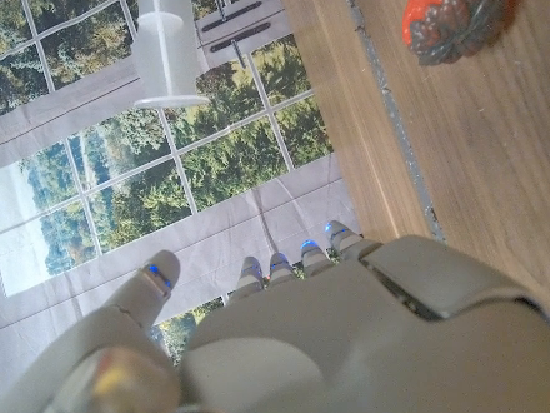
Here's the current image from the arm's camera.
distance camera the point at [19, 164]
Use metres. Estimated at 0.554 m.
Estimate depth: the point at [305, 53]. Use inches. Around 19.7 in.
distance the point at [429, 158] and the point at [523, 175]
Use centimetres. It comes to 8.2 cm.
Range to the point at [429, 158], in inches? Somewhere near 9.0 in.
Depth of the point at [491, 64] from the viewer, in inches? 5.8 in from the camera.
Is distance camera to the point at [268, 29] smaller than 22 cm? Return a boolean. False
